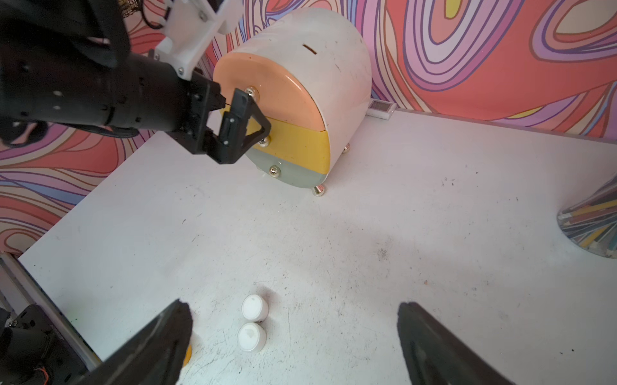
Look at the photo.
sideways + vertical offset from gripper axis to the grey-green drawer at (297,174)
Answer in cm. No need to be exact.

It's 1 cm to the left and 7 cm down.

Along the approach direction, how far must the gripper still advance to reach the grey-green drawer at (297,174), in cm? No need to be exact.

31 cm along the approach axis.

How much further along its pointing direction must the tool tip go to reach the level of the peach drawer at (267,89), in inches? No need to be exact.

About 11 in.

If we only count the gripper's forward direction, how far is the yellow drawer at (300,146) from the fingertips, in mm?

Roughly 277 mm.

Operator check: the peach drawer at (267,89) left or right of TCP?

For the peach drawer at (267,89), it's left.

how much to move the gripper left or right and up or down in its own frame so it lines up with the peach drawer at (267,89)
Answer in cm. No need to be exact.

The alignment correction needed for the peach drawer at (267,89) in gripper coordinates is 5 cm to the left and 7 cm up.

